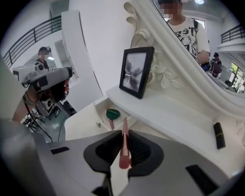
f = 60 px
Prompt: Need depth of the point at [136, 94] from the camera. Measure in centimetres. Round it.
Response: 20 cm from the camera.

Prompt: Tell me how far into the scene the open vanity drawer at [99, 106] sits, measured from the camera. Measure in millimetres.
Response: 253 mm or so.

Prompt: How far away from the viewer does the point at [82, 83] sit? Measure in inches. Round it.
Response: Close to 35 in.

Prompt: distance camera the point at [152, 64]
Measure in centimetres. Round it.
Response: Close to 17 cm.

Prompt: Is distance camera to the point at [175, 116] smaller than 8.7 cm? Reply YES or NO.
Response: NO

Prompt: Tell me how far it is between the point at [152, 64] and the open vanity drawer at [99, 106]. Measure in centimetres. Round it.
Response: Approximately 26 cm.

